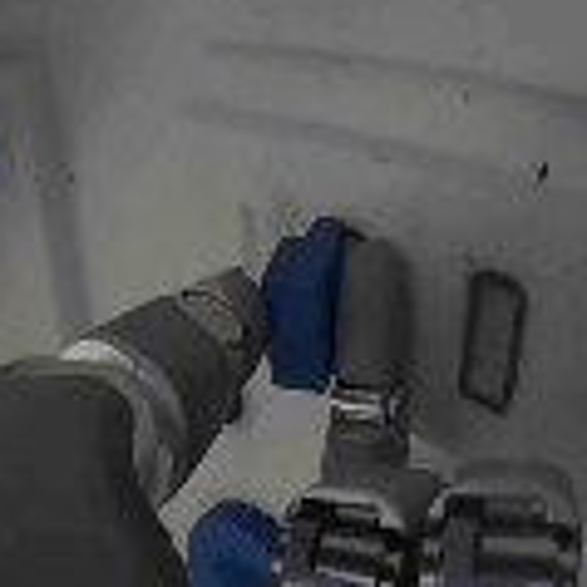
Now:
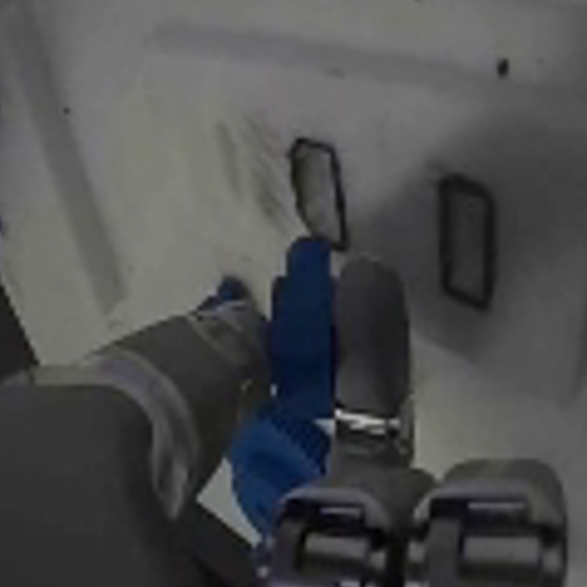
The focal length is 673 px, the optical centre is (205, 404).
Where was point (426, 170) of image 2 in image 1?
[458, 263]
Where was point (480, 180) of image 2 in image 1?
[513, 275]
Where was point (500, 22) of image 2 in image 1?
[547, 127]
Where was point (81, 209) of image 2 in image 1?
[68, 285]
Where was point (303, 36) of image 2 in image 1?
[342, 127]
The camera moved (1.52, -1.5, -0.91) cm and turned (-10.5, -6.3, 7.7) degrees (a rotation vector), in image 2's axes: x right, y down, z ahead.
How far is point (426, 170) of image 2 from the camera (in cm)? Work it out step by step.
Same point in image 1: (458, 263)
Lens distortion: too large to triangulate
Depth ≈ 12.1 cm
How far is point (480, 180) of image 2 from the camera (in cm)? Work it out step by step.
Same point in image 1: (513, 275)
Lens distortion: too large to triangulate
Depth ≈ 11.3 cm
